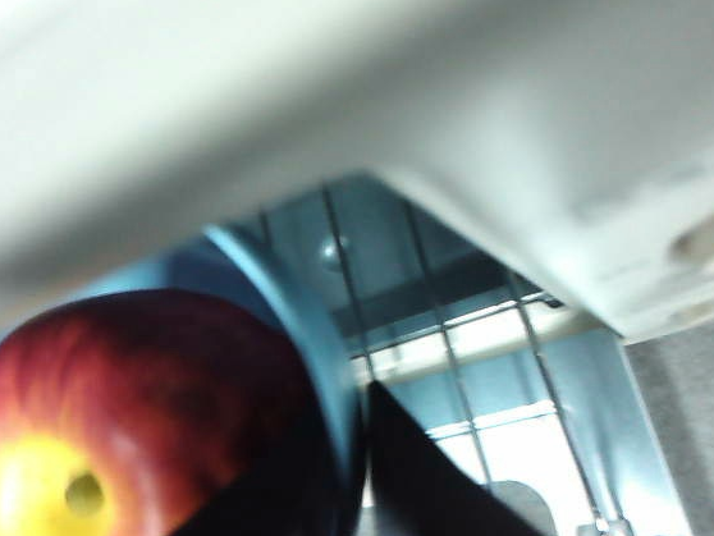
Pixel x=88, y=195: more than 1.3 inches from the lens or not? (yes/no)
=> yes
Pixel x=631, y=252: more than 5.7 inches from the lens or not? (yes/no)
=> no
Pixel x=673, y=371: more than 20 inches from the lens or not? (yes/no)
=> no
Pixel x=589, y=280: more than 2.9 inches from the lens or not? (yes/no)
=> yes
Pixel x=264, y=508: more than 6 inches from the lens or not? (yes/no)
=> no
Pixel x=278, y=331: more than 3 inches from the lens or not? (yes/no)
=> yes
